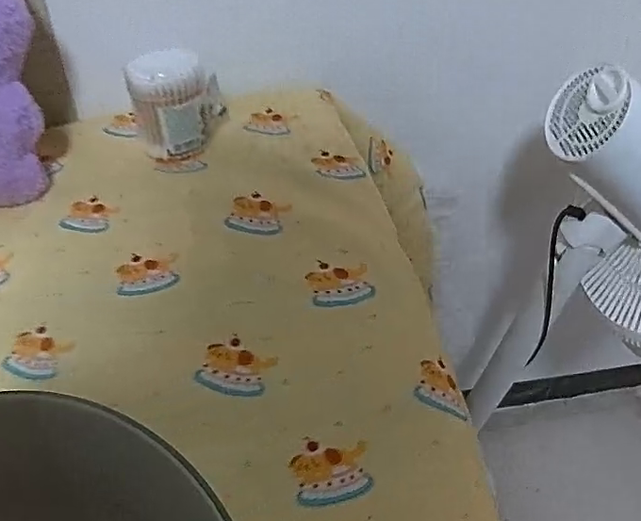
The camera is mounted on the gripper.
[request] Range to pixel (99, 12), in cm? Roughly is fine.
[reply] 42 centimetres
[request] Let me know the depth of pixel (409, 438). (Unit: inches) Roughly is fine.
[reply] 11 inches
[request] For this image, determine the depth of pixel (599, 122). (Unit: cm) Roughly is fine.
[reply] 40 centimetres
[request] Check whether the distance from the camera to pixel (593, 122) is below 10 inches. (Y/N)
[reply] N
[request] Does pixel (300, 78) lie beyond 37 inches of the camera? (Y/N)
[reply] N
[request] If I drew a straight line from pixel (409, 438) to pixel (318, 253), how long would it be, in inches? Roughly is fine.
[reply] 5 inches
